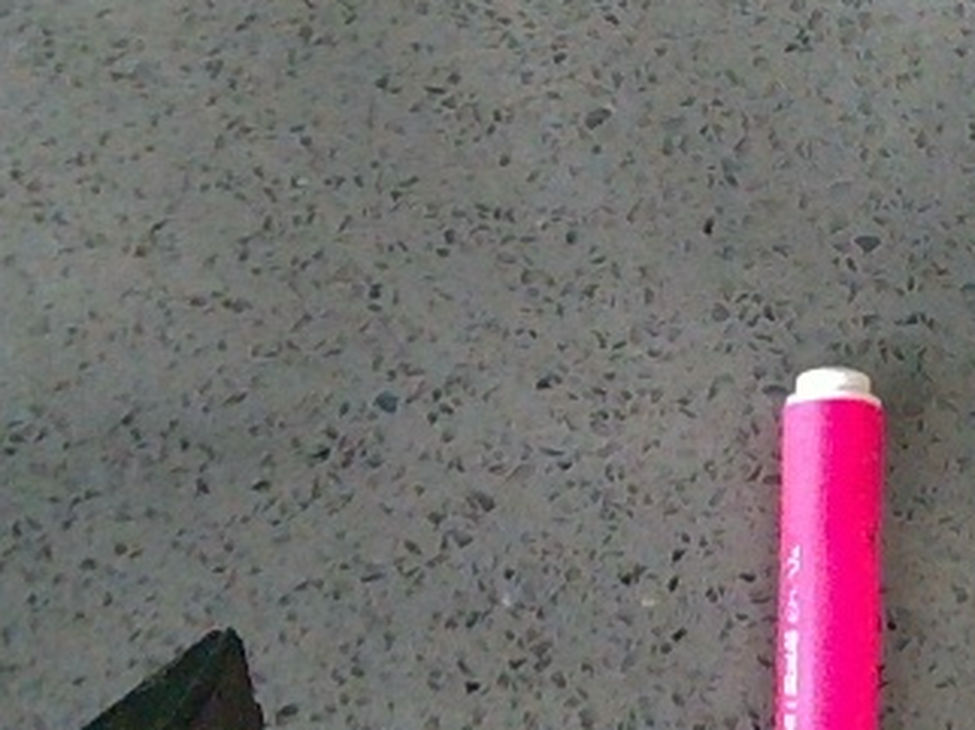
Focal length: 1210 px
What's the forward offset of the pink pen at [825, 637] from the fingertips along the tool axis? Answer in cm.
6.1 centimeters.

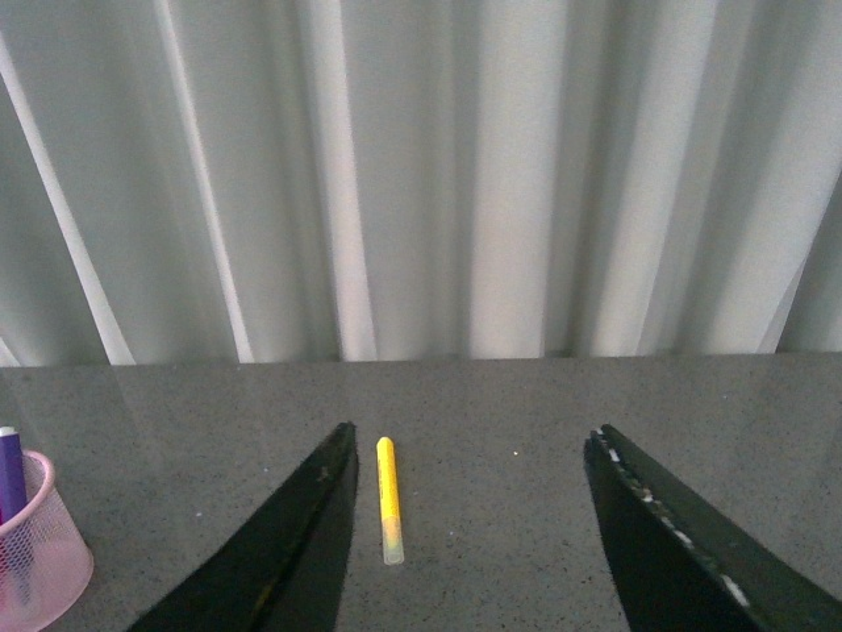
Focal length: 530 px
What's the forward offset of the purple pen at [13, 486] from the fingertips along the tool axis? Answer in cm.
17.9 centimeters.

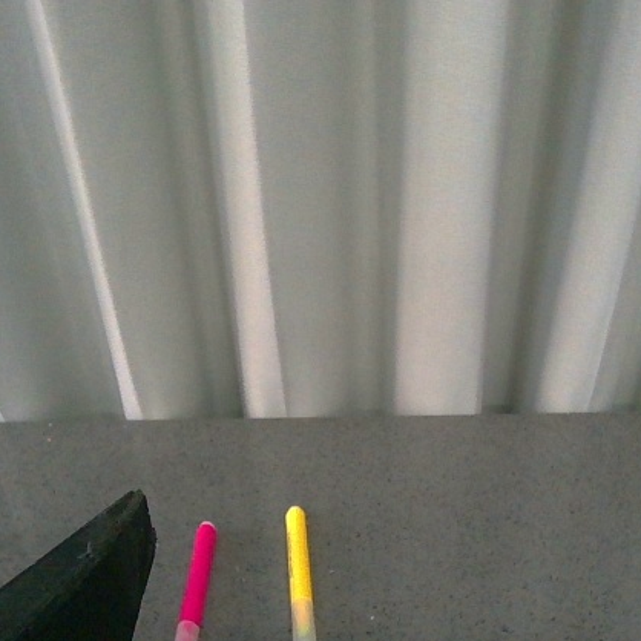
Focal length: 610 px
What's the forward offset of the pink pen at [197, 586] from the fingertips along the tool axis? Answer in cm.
22.8 centimeters.

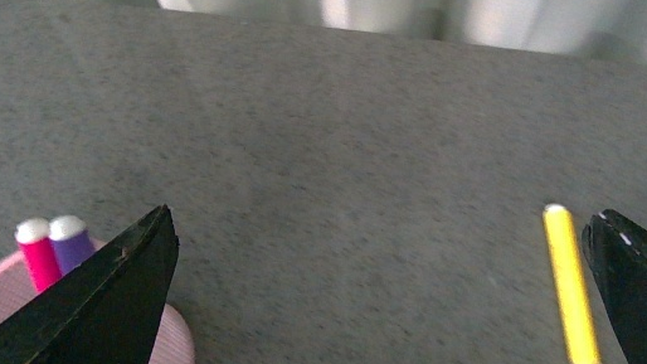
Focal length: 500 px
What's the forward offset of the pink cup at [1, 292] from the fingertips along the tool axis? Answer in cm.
9.4 centimeters.

